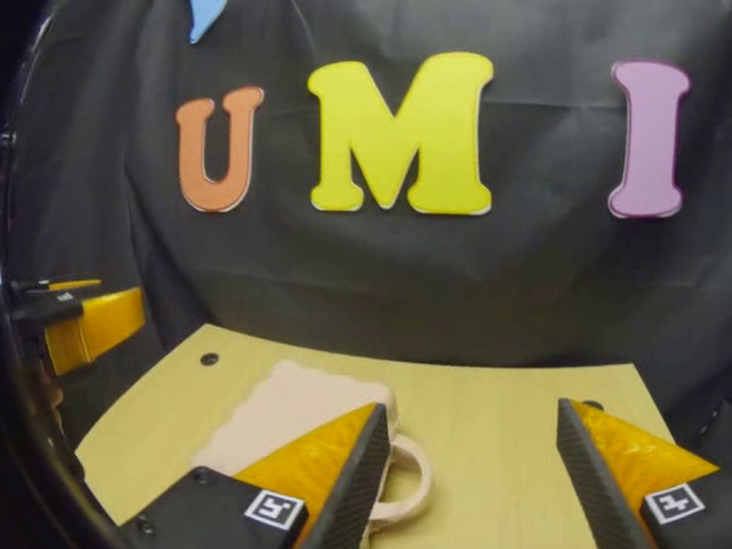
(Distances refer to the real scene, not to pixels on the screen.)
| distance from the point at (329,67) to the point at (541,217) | 52.4 centimetres |
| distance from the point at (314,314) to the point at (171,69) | 80.8 centimetres |
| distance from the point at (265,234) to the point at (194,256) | 25.7 centimetres |
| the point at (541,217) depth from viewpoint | 67.9 centimetres |
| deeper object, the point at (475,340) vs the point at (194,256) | the point at (194,256) |
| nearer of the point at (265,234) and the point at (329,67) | the point at (329,67) |
